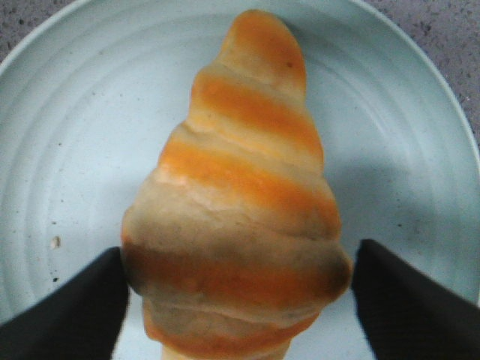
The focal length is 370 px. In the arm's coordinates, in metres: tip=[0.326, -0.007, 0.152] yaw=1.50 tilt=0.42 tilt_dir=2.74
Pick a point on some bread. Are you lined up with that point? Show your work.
Bread: pixel (235, 259)
Spot straight below the gripper: (245, 271)
Gap right in the image ≈ -0.004 m
Gap up in the image ≈ 0.005 m
Image right, in the arm's axes = (cos(yaw), sin(yaw)) = (cos(1.50), sin(1.50)) = (0.071, 0.997)
Image up, in the arm's axes = (-sin(yaw), cos(yaw)) = (-0.997, 0.071)
Move = gap right × image right + gap up × image up = -0.004 × (0.071, 0.997) + 0.005 × (-0.997, 0.071) = (-0.005, -0.004) m
Goal = tip + move = (0.326, -0.007) + (-0.005, -0.004) = (0.321, -0.011) m
Distance to move = √((-0.005)² + (-0.004)²) = 0.006 m
Lined up (within 0.02 m)? 0.006 < 0.02, so yes
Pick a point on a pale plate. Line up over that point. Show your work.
Pale plate: pixel (95, 85)
Spot straight below the gripper: (245, 271)
Gap right in the image ≈ -0.053 m
Gap up in the image ≈ 0.067 m
Image right, in the arm's axes = (cos(yaw), sin(yaw)) = (cos(1.50), sin(1.50)) = (0.071, 0.997)
Image up, in the arm's axes = (-sin(yaw), cos(yaw)) = (-0.997, 0.071)
Move = gap right × image right + gap up × image up = -0.053 × (0.071, 0.997) + 0.067 × (-0.997, 0.071) = (-0.071, -0.048) m
Goal = tip + move = (0.326, -0.007) + (-0.071, -0.048) = (0.255, -0.055) m
Distance to move = √((-0.071)² + (-0.048)²) = 0.086 m
Already lined up (within 0.02 m)? 0.086 ≥ 0.02, so no
